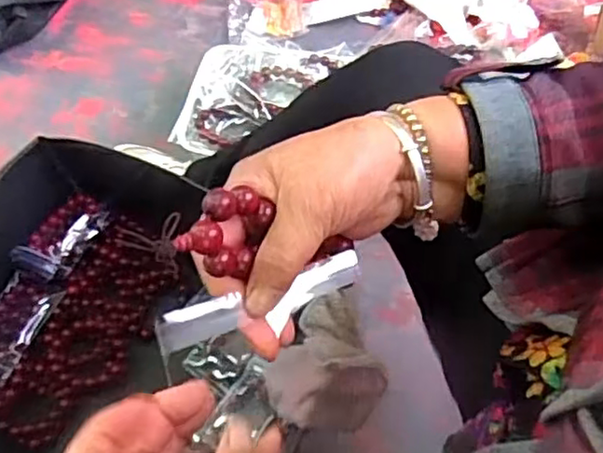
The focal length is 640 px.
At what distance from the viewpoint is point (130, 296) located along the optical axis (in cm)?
83.0

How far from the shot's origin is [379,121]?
321 millimetres

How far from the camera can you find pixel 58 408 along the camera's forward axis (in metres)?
0.774

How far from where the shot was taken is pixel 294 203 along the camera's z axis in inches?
11.61

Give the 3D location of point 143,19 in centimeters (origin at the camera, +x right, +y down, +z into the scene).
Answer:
(-27.8, -36.8, 108.5)

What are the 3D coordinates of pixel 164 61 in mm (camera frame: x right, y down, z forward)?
(-229, -282, 1046)

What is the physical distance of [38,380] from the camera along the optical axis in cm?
78.1

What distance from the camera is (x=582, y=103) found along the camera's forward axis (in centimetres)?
32.2

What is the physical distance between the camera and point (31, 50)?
1.065m

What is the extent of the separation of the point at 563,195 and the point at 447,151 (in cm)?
6.9

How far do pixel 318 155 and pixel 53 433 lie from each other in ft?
2.003

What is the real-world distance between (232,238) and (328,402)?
13.20 inches

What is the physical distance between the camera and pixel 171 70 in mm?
1036

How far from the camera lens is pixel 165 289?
0.839 metres

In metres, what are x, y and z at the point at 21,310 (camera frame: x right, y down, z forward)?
(-0.346, 0.097, 0.833)

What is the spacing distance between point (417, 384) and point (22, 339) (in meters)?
0.472
